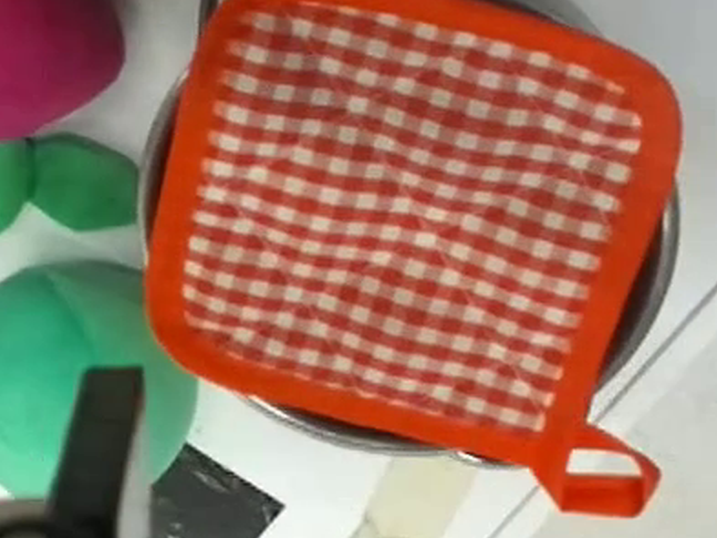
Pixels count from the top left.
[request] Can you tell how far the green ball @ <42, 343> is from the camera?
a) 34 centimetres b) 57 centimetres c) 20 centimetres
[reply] a
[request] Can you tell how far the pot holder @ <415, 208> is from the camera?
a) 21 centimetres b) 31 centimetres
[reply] b
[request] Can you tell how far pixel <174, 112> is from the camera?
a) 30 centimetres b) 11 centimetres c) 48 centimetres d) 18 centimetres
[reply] a
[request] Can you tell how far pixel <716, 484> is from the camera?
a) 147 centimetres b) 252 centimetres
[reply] a
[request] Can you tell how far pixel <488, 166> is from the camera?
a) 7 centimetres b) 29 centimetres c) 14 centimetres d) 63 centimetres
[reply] b
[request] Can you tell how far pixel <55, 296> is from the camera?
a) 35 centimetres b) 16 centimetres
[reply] a
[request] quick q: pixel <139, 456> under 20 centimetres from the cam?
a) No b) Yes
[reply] b
